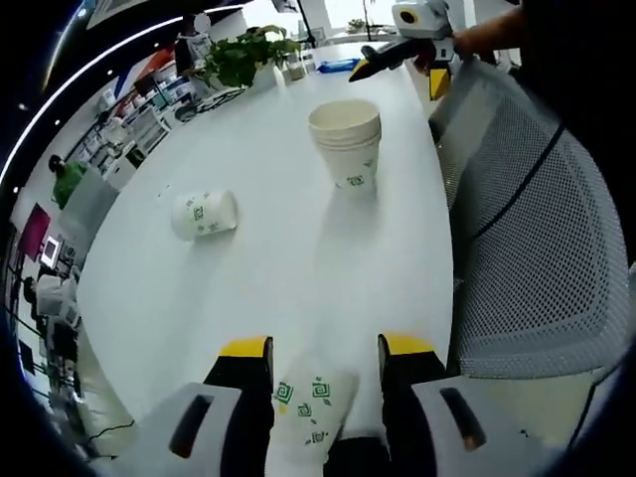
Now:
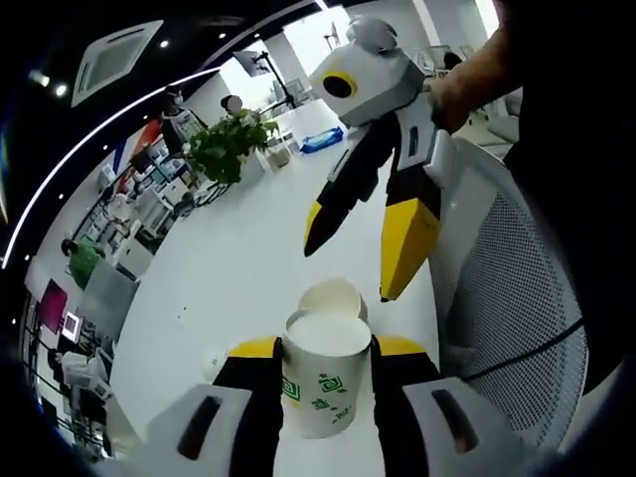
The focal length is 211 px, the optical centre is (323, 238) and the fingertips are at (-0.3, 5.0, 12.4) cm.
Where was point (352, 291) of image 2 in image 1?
[372, 109]
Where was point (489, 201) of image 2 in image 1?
[495, 105]
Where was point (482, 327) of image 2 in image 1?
[485, 194]
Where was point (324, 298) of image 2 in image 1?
[339, 119]
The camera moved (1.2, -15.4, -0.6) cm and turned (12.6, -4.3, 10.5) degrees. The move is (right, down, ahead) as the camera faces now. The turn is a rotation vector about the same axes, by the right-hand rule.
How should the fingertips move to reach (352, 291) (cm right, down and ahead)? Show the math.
Match in image 1: (372, 109)
Lens distortion: too large to triangulate
Estimated depth ~ 21.1 cm
Right of the camera ~ 3.0 cm
Down from the camera ~ 5.5 cm
From the fingertips = (right, down, depth) - fingertips = (3.0, 5.5, 21.1) - (-0.3, 5.0, 12.4) = (3.3, 0.5, 8.7) cm
If I closed now, would that point be between the fingertips? no
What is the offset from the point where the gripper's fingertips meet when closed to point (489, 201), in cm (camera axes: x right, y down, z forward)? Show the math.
Match in image 1: (495, 105)
Lens distortion: too large to triangulate
Estimated depth ~ 21.9 cm
Right of the camera ~ 22.8 cm
Down from the camera ~ -5.0 cm
From the fingertips = (right, down, depth) - fingertips = (22.8, -5.0, 21.9) - (-0.3, 5.0, 12.4) = (23.1, -10.0, 9.5) cm
If I closed now, would that point be between the fingertips? no
